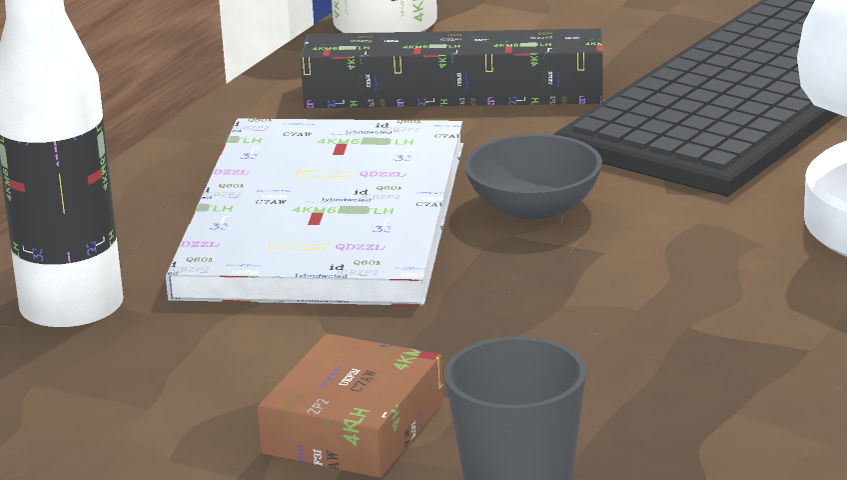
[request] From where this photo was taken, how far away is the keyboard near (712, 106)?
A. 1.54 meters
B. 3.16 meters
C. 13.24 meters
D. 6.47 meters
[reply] A. 1.54 meters
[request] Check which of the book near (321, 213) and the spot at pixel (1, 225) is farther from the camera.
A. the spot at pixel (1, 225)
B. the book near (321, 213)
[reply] A. the spot at pixel (1, 225)
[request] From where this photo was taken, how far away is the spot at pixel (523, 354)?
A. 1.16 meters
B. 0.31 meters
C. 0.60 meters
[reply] A. 1.16 meters
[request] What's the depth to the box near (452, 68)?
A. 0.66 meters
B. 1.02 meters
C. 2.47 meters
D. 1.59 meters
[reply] D. 1.59 meters
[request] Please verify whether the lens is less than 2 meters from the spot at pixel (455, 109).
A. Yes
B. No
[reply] A. Yes
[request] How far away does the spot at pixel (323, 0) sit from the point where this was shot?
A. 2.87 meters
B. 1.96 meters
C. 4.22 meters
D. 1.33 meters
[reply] C. 4.22 meters
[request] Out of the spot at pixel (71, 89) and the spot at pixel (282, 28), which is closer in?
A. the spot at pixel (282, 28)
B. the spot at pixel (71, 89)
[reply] B. the spot at pixel (71, 89)
